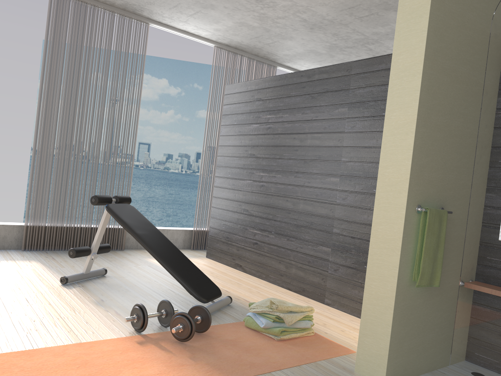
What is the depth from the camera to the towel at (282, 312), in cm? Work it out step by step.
Opposite edges: (249, 303), (307, 316)
Real size across the line of sight ≈ 41.4 cm
Apparent size = sqrt((307 - 249)^2 + (316 - 303)^2) = 59 px
Focal length ≈ 430 px
Depth = focal length * real size / apparent size = 430 * 41.4 / 59 = 301.7 cm
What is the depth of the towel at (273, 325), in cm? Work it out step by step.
Opposite edges: (246, 315), (312, 324)
Real size across the line of sight ≈ 46.5 cm
Apparent size = sqrt((312 - 246)^2 + (324 - 315)^2) = 67 px
Depth = focal length * real size / apparent size = 430 * 46.5 / 67 = 298.4 cm
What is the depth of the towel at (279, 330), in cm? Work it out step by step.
Opposite edges: (243, 319), (310, 331)
Real size across the line of sight ≈ 46.7 cm
Apparent size = sqrt((310 - 243)^2 + (331 - 319)^2) = 68 px
Depth = focal length * real size / apparent size = 430 * 46.7 / 68 = 295.3 cm
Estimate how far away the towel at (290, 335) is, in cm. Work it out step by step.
Opposite edges: (262, 334), (314, 330)
Real size across the line of sight ≈ 35.6 cm
Apparent size = sqrt((314 - 262)^2 + (334 - 330)^2) = 52 px
Depth = focal length * real size / apparent size = 430 * 35.6 / 52 = 294.4 cm
